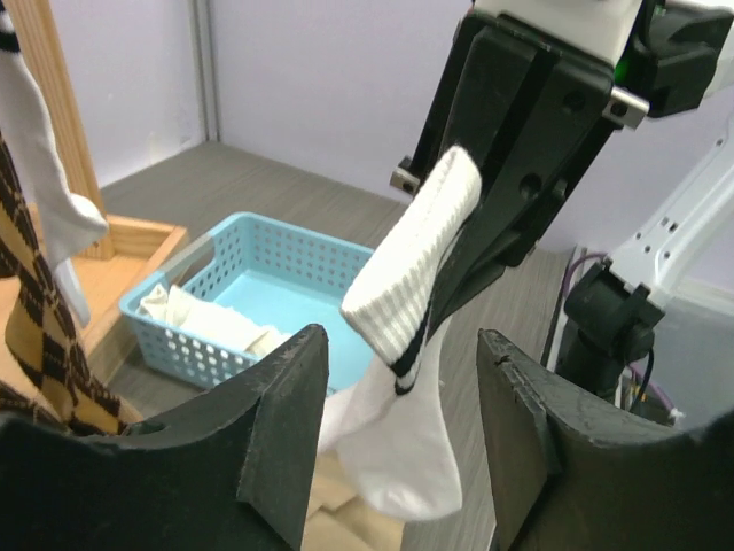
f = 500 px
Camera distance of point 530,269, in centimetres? Approximately 74.0cm
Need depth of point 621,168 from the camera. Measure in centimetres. Approximately 70.6cm
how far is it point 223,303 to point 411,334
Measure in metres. Approximately 0.493m
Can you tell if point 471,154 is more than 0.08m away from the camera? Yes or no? Yes
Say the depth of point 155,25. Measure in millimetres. Approximately 823mm
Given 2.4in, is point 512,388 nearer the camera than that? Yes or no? No
